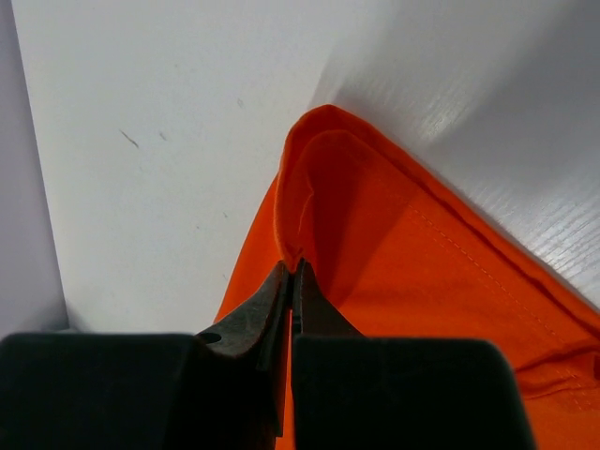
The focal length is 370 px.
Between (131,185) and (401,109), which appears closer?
(401,109)

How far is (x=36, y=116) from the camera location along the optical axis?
0.387 metres

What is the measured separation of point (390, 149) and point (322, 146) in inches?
1.30

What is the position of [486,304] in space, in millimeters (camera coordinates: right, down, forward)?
(82, 37, 168)

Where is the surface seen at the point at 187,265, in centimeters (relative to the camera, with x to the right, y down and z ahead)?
(-10.8, 3.8, 33.0)

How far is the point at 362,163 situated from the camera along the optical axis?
6.82 inches

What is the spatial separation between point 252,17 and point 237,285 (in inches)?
7.31

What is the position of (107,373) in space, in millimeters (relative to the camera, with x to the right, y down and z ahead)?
(-17, 13, 32)

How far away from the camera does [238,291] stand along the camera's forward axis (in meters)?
0.288

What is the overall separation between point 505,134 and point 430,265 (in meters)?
0.068

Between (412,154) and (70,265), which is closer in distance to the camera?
(412,154)

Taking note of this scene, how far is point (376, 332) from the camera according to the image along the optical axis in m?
0.212

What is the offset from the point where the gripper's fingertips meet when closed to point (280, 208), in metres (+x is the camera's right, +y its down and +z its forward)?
(-0.007, -0.025, 0.026)

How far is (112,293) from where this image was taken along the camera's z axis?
0.494 metres

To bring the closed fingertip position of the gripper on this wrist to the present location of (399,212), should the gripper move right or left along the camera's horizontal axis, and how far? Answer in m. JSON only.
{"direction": "right", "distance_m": 0.049}

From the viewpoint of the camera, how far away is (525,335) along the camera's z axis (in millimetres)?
163

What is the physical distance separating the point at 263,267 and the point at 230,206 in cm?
4.9

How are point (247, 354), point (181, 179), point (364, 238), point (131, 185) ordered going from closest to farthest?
1. point (247, 354)
2. point (364, 238)
3. point (181, 179)
4. point (131, 185)

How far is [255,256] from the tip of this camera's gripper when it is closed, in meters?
0.114

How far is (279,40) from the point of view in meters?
0.175

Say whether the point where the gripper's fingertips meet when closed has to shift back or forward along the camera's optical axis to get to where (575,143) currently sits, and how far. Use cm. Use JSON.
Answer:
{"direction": "back", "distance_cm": 2.4}

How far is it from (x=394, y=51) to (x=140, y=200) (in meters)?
0.264

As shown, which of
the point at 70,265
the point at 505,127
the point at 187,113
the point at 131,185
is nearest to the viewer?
the point at 505,127

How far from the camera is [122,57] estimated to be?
254 millimetres

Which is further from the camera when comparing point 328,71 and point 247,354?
point 328,71

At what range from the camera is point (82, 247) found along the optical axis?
0.486 m

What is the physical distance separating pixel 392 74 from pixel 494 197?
65mm
